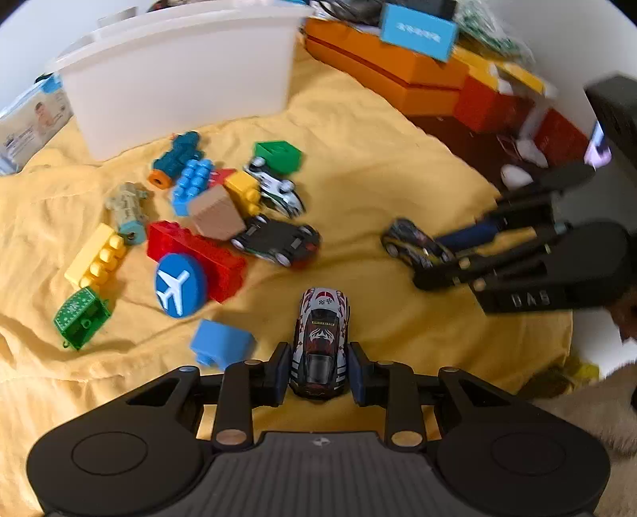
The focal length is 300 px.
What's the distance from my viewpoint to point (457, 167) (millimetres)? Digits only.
283
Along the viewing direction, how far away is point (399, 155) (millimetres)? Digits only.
284
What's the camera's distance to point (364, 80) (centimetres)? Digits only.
39.3
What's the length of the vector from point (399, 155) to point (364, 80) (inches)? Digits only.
8.7
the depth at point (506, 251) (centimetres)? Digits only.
13.3
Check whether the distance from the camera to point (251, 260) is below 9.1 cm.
nope
